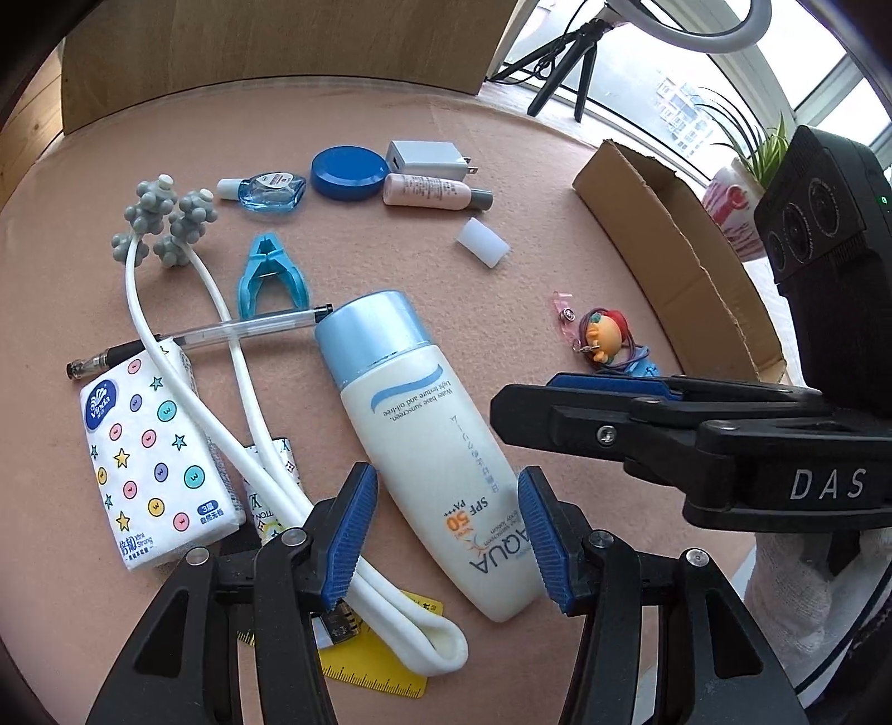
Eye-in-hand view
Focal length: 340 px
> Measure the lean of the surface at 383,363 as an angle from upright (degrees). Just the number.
71
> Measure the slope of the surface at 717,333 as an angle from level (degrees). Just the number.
86
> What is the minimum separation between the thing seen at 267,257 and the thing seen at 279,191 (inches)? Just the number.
0.8
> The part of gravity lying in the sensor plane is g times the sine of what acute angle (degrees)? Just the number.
31
